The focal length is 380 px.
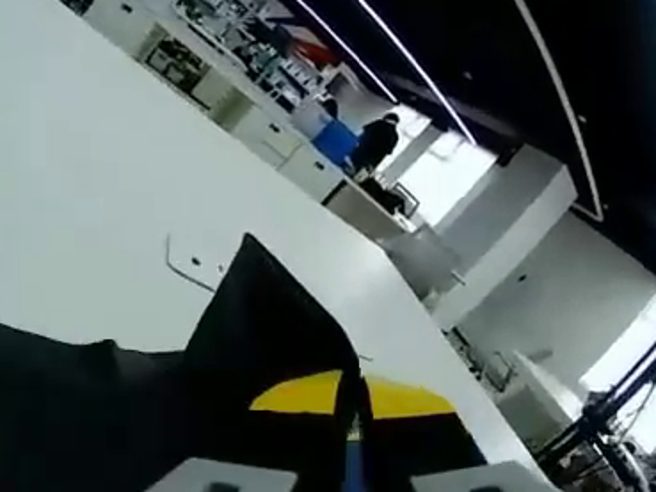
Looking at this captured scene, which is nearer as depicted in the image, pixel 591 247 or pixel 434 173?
pixel 591 247

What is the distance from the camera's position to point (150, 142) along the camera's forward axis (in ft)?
1.549

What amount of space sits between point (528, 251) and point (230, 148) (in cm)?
436.9

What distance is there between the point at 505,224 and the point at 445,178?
165.6 cm

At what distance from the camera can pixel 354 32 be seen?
526.7cm

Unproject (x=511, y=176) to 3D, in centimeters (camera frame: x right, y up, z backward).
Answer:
(224.6, 82.7, -415.7)

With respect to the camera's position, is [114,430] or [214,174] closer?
[114,430]

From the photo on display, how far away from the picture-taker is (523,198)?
389.9cm

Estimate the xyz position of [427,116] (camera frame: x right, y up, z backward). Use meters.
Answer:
(1.568, 2.042, -5.525)

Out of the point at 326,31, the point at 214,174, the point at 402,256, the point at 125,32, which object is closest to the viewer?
the point at 214,174

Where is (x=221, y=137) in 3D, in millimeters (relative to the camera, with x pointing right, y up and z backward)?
(-243, 241, -798)

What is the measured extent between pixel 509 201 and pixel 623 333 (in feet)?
7.326

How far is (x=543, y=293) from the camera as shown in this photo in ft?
14.236

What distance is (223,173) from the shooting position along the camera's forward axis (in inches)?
24.51

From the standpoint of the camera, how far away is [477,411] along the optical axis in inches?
24.50

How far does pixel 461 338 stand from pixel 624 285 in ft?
7.550

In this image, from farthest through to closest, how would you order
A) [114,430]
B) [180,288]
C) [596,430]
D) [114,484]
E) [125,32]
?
[125,32], [596,430], [180,288], [114,430], [114,484]

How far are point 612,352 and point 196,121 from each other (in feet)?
15.665

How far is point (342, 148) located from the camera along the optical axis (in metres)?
2.537

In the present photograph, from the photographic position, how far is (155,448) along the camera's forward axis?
169mm

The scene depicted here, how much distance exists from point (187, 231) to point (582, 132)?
154.26 inches

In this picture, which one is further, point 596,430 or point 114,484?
point 596,430

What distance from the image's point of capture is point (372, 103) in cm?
542.9
